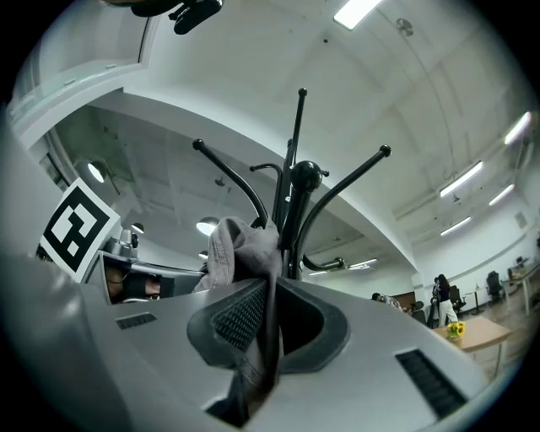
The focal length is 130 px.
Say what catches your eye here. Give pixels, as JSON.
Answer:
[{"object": "cloth", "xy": [241, 249]}]

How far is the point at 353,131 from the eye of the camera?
1695mm

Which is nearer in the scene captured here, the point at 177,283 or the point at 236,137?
the point at 177,283

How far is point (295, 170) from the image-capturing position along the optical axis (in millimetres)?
90

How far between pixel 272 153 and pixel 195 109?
0.647 meters

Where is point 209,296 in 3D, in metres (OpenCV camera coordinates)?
(-0.037, 0.050, 0.066)

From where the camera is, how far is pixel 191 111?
630 mm

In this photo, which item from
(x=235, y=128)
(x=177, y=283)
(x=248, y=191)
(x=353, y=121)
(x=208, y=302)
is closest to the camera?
(x=208, y=302)

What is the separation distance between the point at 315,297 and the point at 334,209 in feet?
4.290

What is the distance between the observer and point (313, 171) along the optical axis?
0.241 ft

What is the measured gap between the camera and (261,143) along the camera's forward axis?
2.661 feet

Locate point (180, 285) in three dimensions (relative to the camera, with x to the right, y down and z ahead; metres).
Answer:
(-0.081, 0.064, 0.094)

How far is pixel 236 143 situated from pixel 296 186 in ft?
2.946

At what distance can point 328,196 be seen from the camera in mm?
186

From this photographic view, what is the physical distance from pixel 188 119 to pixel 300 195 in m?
1.044

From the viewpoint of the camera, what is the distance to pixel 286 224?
0.114 m

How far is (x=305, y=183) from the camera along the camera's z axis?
8.4 cm
